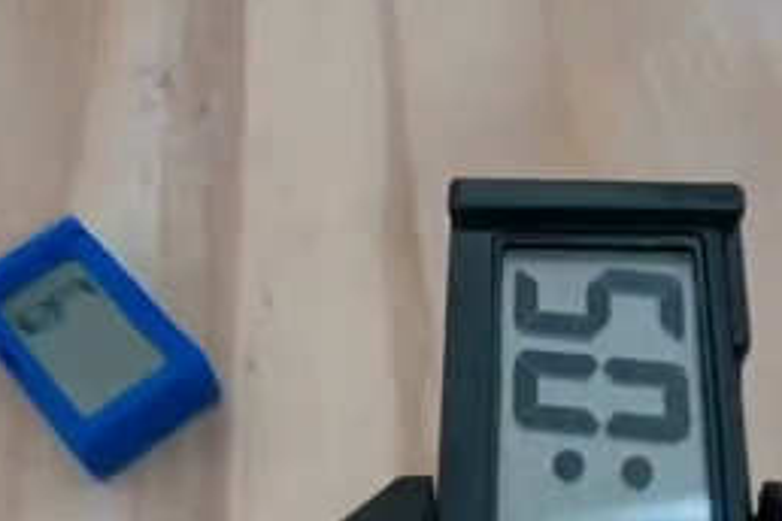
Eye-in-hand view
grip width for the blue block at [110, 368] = 34 mm
